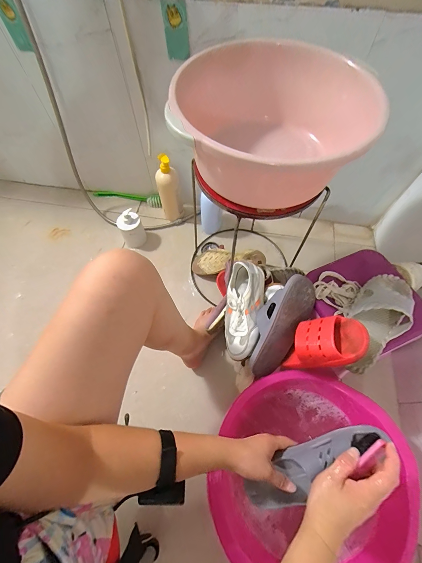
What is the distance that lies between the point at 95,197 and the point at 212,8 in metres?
0.762

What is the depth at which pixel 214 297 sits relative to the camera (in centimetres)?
88.4

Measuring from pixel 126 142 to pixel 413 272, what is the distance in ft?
3.755

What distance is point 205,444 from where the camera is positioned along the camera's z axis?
400 mm

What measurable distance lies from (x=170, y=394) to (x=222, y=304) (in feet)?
1.010

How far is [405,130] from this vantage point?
710 millimetres

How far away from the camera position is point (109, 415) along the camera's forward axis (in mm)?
390

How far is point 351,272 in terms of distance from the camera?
0.636 m

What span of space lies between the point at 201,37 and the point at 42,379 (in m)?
0.790

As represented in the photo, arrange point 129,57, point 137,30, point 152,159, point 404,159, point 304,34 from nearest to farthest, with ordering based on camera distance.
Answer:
point 304,34 < point 137,30 < point 129,57 < point 404,159 < point 152,159

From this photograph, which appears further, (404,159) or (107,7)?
(404,159)

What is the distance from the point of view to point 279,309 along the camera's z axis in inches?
22.11

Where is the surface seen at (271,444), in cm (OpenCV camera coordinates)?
(10.3, 28.0, 43.8)

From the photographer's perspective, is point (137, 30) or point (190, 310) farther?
point (190, 310)

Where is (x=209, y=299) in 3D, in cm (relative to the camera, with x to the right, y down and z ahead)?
(-0.6, 6.4, 88.6)

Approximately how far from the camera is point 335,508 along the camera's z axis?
0.321 meters

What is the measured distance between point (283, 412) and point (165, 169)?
80.1 cm

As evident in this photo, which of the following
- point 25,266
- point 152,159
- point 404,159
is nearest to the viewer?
point 404,159

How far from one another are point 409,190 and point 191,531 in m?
1.149

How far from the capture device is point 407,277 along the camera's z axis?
0.625m

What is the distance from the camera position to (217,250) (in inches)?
35.49

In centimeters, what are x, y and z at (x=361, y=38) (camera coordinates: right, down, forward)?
(32.6, -52.8, 55.3)

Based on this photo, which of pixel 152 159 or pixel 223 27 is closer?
pixel 223 27
